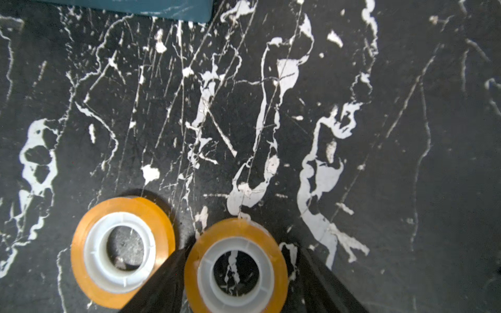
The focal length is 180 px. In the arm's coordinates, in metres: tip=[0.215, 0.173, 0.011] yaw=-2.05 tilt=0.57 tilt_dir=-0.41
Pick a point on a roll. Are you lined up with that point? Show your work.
Roll: at (108, 285)
Spot straight below the gripper: (244, 255)
Error right in the picture: about -0.074 m
Error up in the picture: about -0.015 m
Picture right, in the arm's axes = (cos(yaw), sin(yaw)) = (cos(-2.05), sin(-2.05)) = (-0.461, -0.887)
Picture up, in the arm's axes = (-sin(yaw), cos(yaw)) = (0.887, -0.461)
Move = error right * picture right + error up * picture up = -0.074 * (-0.461, -0.887) + (-0.015) * (0.887, -0.461) = (0.021, 0.073) m
New position = tip + move = (0.215, 0.173) + (0.021, 0.073) = (0.236, 0.246) m
Distance to move = sqrt(0.021^2 + 0.073^2) = 0.076 m
Lined up (within 0.02 m)? 0.076 >= 0.02, so no
